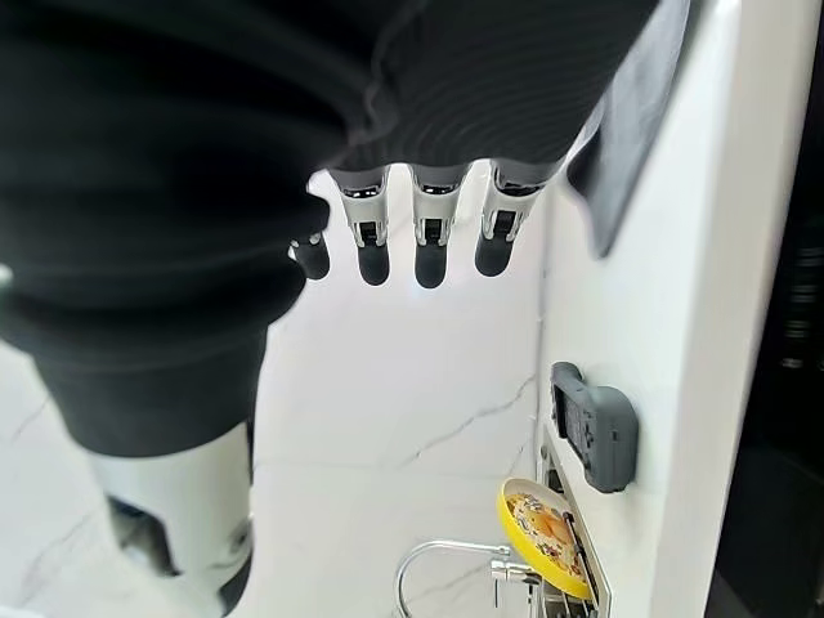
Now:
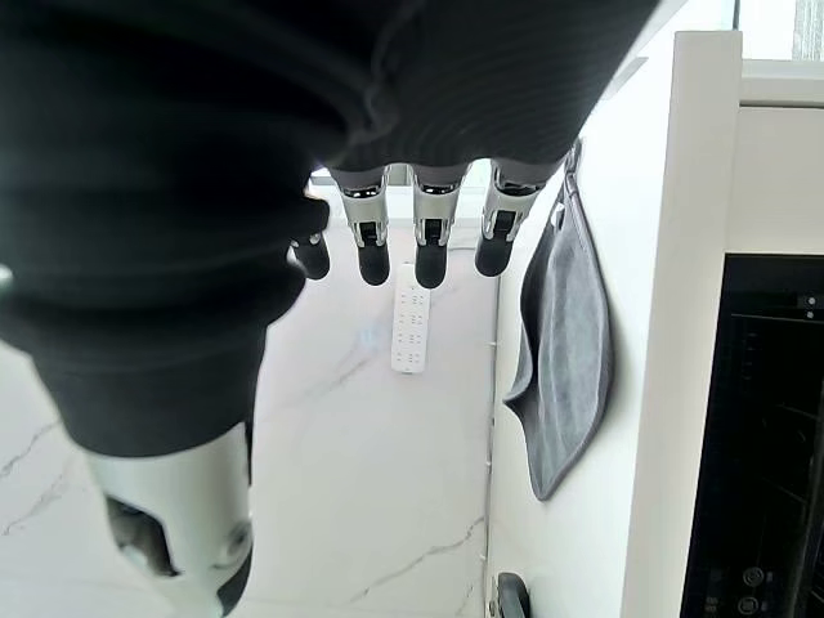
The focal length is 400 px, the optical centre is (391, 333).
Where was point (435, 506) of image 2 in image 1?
[484, 368]
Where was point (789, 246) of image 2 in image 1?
out of view
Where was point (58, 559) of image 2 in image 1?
hidden
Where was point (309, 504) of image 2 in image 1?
[358, 371]
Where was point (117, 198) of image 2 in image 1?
on the gripper
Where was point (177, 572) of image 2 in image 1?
on the gripper
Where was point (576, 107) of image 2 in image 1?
on the gripper
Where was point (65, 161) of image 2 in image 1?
on the gripper
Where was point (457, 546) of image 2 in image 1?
[507, 407]
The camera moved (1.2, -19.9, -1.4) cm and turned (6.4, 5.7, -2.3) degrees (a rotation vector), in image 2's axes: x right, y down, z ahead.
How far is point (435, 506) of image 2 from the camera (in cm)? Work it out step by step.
Match in image 1: (484, 368)
Lens distortion: small
With the camera's turn undone = (484, 368) rotated by (-6.4, -5.7, 2.3) degrees = (442, 416)
Disparity in y = 416 - 506 = -90 px
Pixels from centre = 416 - 333 = 83 px
Depth = (focal length × move down - pixels from centre × move ahead) / disparity = (400 × (-19.9) - 83 × (-1.4)) / (-90) = (-7960 - (-116.2)) / (-90) = -7843.8 / (-90) = 87.2 cm
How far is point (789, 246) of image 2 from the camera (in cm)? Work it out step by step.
Match in image 1: out of view, so can't triangulate
Estimated depth ≈ 29.4 cm
